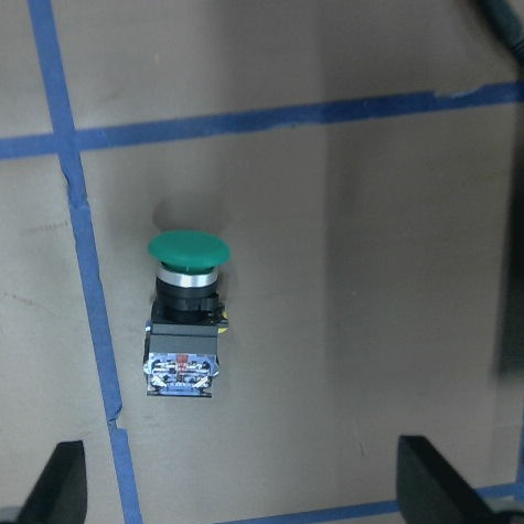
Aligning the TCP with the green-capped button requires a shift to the left.
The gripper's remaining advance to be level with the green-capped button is eight centimetres.
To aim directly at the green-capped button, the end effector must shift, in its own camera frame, up.
